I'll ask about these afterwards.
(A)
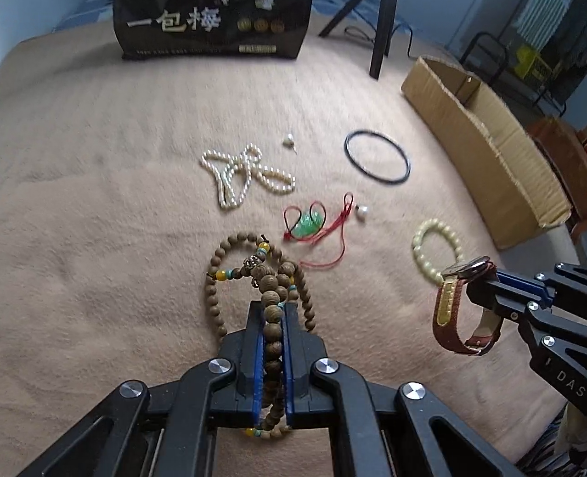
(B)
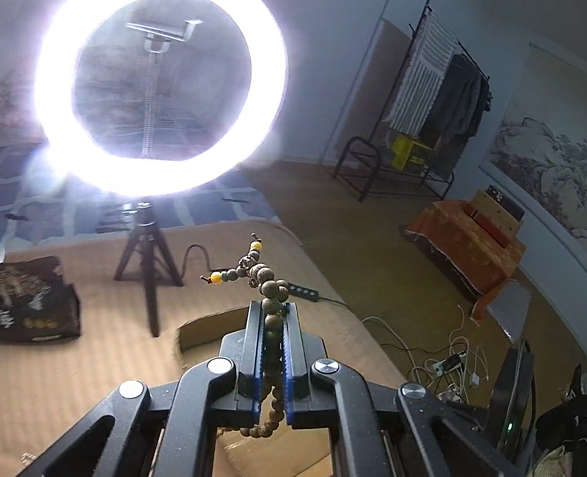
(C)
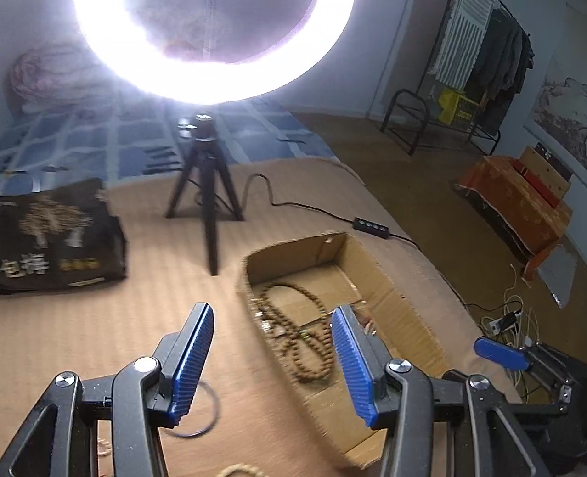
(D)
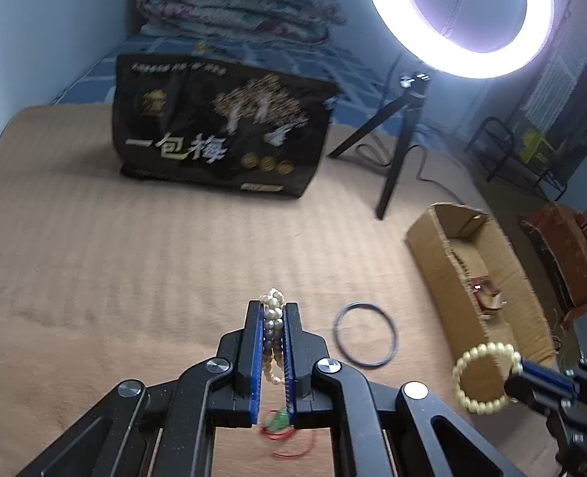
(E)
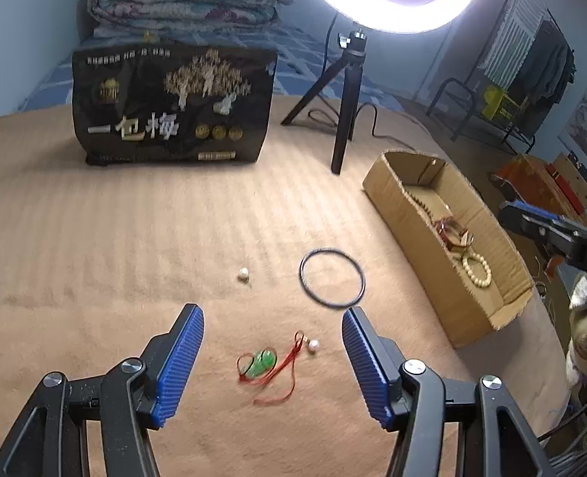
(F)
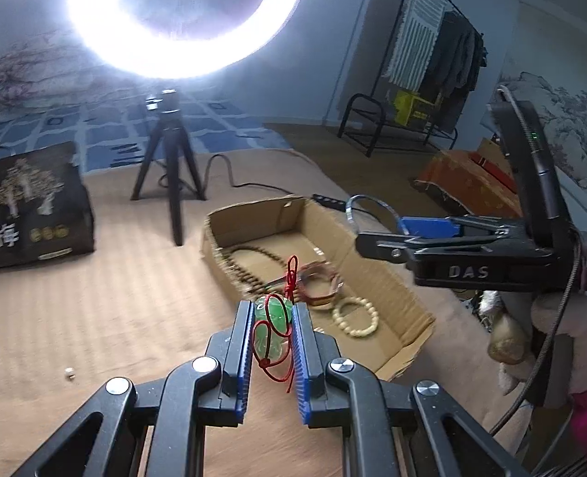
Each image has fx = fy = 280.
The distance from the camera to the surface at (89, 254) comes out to twenty-nine centimetres.
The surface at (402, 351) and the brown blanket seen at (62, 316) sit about thirty-nine centimetres from each other.
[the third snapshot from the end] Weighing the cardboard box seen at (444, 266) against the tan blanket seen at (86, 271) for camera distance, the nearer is the tan blanket.
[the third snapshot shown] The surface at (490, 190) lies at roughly one hundred thirty-one centimetres from the camera.
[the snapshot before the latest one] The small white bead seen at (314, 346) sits twenty-three centimetres from the camera.
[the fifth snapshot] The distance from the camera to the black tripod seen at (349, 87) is thirty-four centimetres.
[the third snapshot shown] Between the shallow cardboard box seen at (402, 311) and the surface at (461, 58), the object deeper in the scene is the surface at (461, 58).
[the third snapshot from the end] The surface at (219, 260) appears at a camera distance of twenty-six centimetres.
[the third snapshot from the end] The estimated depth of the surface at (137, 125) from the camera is twenty-five centimetres.
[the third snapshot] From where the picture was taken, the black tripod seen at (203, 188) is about thirty-two centimetres away.
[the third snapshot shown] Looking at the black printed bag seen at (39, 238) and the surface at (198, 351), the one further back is the black printed bag seen at (39, 238).
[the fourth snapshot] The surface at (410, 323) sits twenty-eight centimetres from the camera.
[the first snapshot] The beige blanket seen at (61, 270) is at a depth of fourteen centimetres.
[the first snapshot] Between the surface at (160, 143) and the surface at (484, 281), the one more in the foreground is the surface at (484, 281).
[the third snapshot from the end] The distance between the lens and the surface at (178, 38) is seventy centimetres.
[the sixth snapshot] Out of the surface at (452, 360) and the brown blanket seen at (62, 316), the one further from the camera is the surface at (452, 360).
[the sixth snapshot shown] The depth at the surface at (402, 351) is thirty centimetres.
